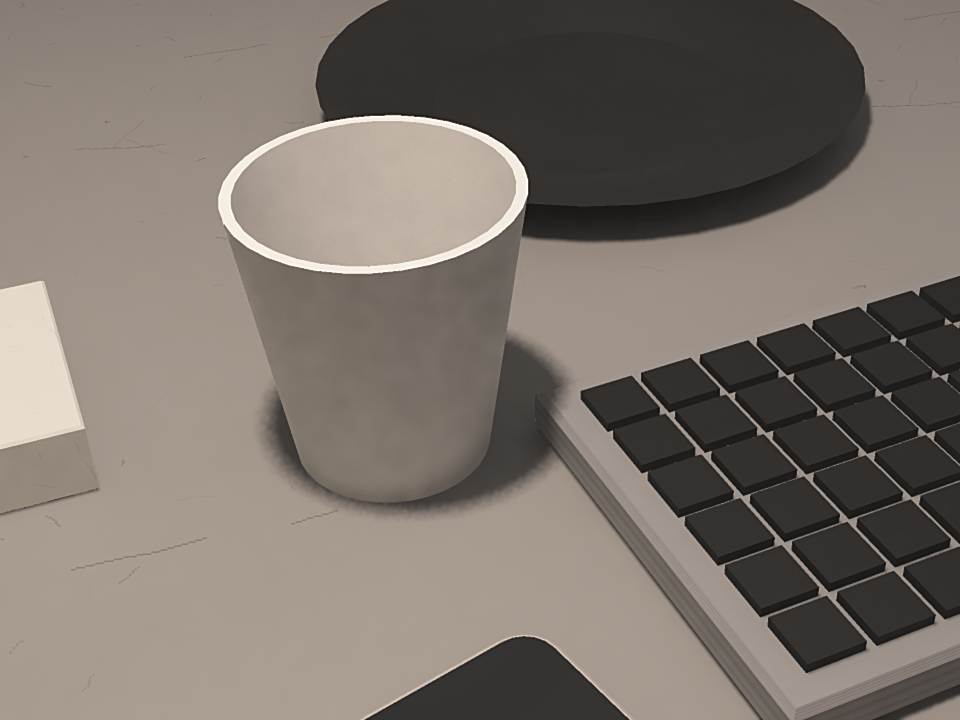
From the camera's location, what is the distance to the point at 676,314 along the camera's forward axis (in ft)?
1.586

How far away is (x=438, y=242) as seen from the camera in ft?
1.417

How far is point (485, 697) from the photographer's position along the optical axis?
1.149 ft

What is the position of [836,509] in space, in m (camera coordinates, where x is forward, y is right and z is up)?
(0.389, 0.090, -0.038)

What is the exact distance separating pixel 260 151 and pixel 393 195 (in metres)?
0.041

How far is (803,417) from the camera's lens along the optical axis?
41.7 cm

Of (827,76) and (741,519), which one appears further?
(827,76)

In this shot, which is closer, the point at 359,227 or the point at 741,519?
the point at 741,519

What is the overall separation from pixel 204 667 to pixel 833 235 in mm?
263

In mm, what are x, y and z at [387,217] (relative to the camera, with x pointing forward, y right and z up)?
(432, -26, 40)

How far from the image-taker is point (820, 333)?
0.448 m

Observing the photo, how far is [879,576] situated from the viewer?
0.365 meters

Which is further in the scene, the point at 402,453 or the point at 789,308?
the point at 789,308

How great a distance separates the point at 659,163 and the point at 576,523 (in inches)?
7.39

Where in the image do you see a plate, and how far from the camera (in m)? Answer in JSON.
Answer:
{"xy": [608, 87], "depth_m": 0.601}

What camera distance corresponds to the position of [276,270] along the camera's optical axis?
0.366m

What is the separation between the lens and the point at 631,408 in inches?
16.50

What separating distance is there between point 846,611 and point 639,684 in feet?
0.168
